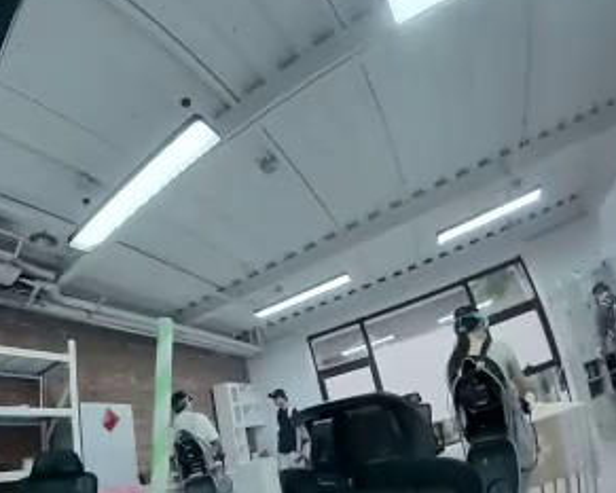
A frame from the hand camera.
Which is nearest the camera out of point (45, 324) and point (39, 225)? point (39, 225)
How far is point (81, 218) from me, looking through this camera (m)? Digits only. 2.0
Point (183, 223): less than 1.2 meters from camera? no
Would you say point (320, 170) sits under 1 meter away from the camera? no
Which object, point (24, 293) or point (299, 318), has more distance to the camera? point (299, 318)
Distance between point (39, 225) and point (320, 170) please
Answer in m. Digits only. 2.2
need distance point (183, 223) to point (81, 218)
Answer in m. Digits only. 0.8
